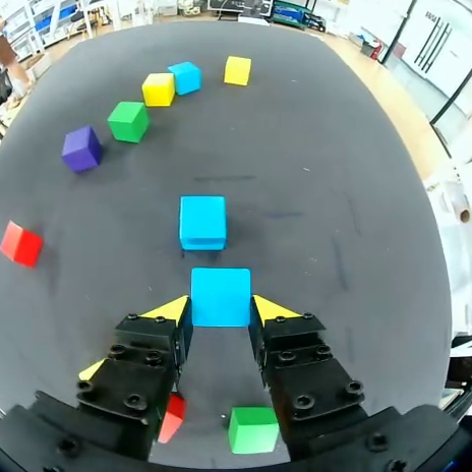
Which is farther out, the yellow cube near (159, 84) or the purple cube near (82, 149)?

The yellow cube.

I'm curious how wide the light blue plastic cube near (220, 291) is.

29 millimetres.

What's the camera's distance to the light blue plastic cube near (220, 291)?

99 millimetres.

